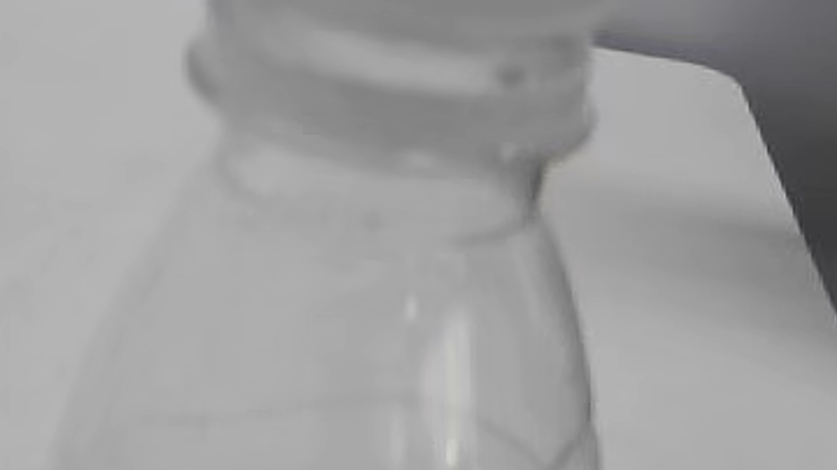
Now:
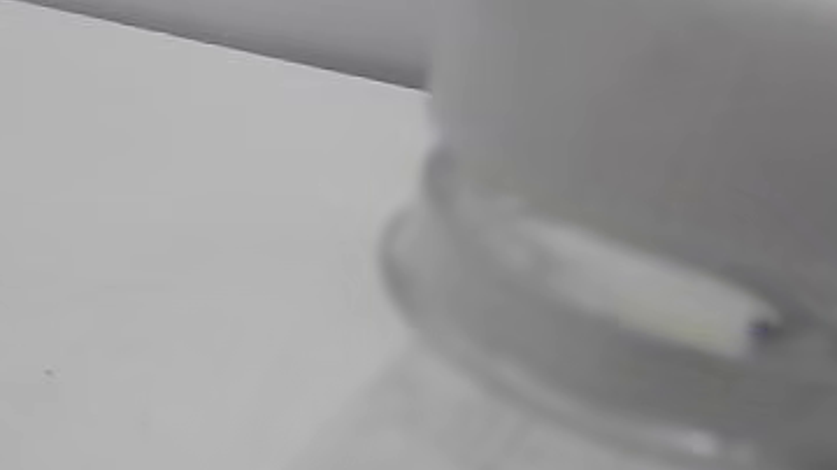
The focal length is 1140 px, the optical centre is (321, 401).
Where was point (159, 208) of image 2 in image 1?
[116, 131]
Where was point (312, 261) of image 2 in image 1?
[263, 175]
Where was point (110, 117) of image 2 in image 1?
[67, 47]
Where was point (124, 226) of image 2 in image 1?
[83, 149]
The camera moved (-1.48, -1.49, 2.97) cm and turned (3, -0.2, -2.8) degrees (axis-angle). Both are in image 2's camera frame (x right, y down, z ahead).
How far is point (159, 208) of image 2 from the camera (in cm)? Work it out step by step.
Same point in image 1: (116, 131)
Lens distortion: small
Without the rotation = (116, 131) rotated by (-3, 0.2, 2.8) degrees = (134, 184)
Disparity in x = 134 − 159 = -25 px
Pixels from centre = 134 − 321 = -187 px
Depth = (focal length × move right − pixels from centre × move ahead) ÷ disparity = (1140 × (-1.48) − (-187) × 2.97) ÷ (-25) = (-1687.2 − (-555.39)) ÷ (-25) = -1131.81 ÷ (-25) = 45.3 cm
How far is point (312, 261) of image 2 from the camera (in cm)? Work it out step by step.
Same point in image 1: (263, 175)
Lens distortion: small
Without the rotation = (263, 175) rotated by (-3, 0.2, 2.8) degrees = (277, 234)
Disparity in x = 277 − 312 = -35 px
Pixels from centre = 277 − 321 = -44 px
Depth = (focal length × move right − pixels from centre × move ahead) ÷ disparity = (1140 × (-1.48) − (-44) × 2.97) ÷ (-35) = (-1687.2 − (-130.68)) ÷ (-35) = -1556.52 ÷ (-35) = 44.5 cm
